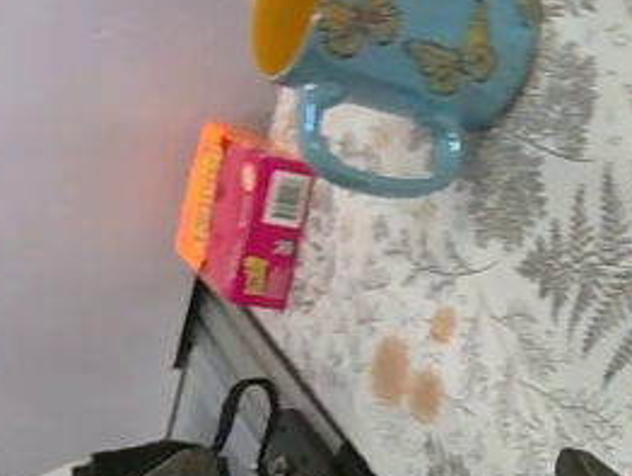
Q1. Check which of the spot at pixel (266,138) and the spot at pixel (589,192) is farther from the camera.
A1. In this photo, of the spot at pixel (266,138) and the spot at pixel (589,192), the more distant one is the spot at pixel (266,138).

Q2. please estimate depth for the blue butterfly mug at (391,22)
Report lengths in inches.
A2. The blue butterfly mug at (391,22) lies at roughly 16.5 inches from the camera.

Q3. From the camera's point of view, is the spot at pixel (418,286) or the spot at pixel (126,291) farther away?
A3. Comparing the spot at pixel (418,286) and the spot at pixel (126,291), the more distant object is the spot at pixel (126,291).

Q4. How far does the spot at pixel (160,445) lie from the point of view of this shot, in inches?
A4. The spot at pixel (160,445) sits 20.2 inches from the camera.

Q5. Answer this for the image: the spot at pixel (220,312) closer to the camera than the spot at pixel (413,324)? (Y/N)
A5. N.

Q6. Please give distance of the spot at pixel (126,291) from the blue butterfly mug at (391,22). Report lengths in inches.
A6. The distance of the spot at pixel (126,291) from the blue butterfly mug at (391,22) is about 17.1 inches.

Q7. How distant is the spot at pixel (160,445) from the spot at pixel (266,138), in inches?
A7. The distance of the spot at pixel (266,138) from the spot at pixel (160,445) is about 12.4 inches.

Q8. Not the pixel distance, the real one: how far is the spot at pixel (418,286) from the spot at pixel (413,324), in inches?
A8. The distance of the spot at pixel (418,286) from the spot at pixel (413,324) is about 0.8 inches.

